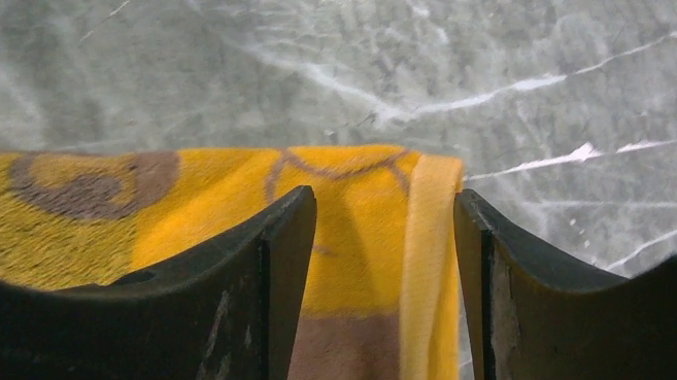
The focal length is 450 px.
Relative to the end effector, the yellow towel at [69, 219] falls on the left.
